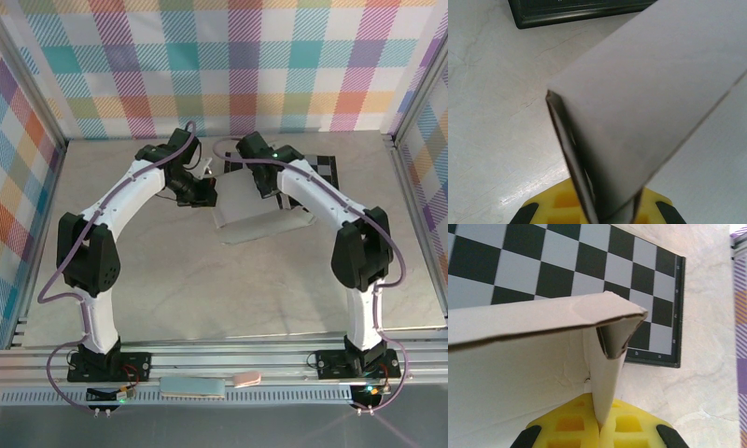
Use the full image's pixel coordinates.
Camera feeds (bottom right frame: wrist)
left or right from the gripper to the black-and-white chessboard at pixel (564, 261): left
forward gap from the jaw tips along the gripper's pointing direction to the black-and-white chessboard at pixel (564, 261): 16.3 cm
